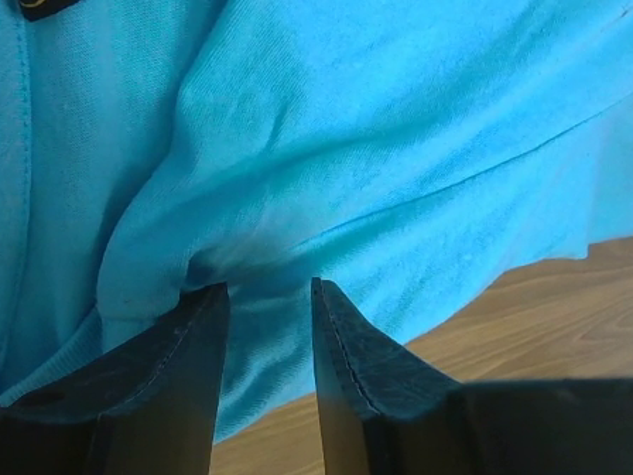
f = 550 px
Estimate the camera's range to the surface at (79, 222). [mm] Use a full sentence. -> Measured from the camera, the surface at (79, 222) is 115 millimetres away.
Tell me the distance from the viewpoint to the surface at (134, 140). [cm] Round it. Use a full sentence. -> The surface at (134, 140) appears at a camera distance of 12 centimetres.
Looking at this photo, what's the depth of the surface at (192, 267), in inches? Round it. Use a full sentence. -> Relative to the camera, the surface at (192, 267) sits at a depth of 5 inches.
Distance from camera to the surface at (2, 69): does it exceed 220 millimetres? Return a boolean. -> false
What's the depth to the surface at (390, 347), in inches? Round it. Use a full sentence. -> The depth of the surface at (390, 347) is 4 inches.
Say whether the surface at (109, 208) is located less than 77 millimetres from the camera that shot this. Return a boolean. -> false
